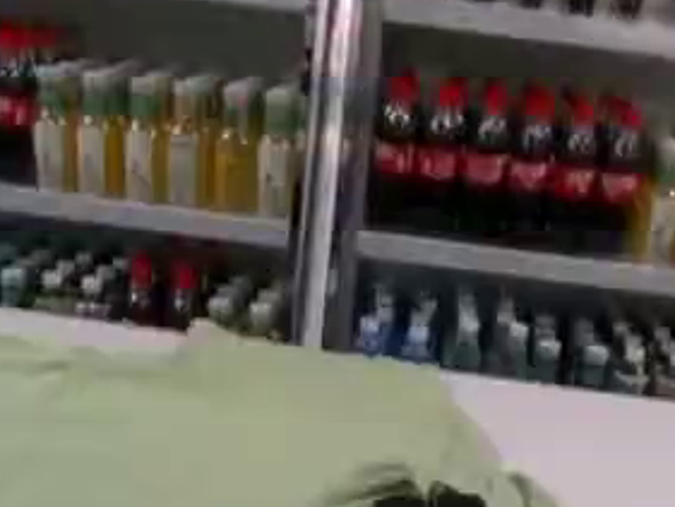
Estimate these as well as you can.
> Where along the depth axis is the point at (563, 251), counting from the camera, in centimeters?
125.1 centimeters
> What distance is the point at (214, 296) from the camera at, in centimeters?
140.7 centimeters
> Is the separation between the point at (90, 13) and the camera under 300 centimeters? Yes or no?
yes
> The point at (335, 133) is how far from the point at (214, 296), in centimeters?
40.1 centimeters
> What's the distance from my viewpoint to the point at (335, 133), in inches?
46.0 inches
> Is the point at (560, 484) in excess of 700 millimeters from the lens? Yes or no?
no
